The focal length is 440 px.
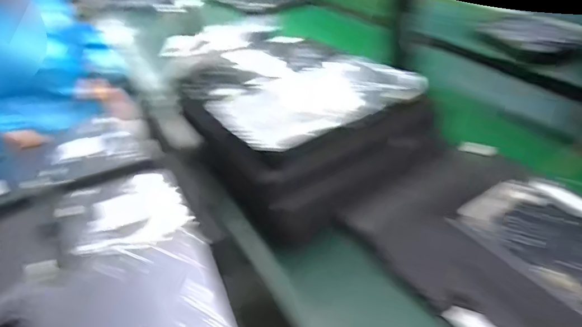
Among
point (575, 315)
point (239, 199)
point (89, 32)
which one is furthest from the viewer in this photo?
point (89, 32)

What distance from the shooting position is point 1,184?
3.010ft

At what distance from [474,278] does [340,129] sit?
0.785 feet

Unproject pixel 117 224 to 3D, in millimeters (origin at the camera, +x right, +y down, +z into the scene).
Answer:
(-284, 100, 725)

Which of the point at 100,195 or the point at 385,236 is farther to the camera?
the point at 100,195

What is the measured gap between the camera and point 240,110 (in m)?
0.633

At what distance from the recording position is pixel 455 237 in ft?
1.795

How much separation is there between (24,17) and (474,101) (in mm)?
983

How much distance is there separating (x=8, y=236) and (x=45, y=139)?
1.303 ft

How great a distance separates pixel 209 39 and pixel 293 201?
2.220ft

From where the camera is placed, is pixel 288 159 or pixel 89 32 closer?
pixel 288 159

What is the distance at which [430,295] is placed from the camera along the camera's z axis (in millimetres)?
489

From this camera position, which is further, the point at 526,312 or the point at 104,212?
the point at 104,212

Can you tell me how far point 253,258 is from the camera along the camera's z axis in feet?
1.945

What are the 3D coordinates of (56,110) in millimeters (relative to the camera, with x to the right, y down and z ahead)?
(-595, -134, 1123)

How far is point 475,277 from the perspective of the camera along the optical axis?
514 mm

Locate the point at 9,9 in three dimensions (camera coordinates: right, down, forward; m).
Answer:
(-0.639, -0.350, 1.006)

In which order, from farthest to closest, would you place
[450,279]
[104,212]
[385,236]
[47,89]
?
1. [47,89]
2. [104,212]
3. [385,236]
4. [450,279]

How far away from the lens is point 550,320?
45.3 centimetres

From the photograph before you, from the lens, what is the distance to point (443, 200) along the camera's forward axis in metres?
0.583

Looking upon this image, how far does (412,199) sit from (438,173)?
5.8cm

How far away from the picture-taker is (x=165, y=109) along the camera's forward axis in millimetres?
955

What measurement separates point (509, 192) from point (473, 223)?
6.7cm
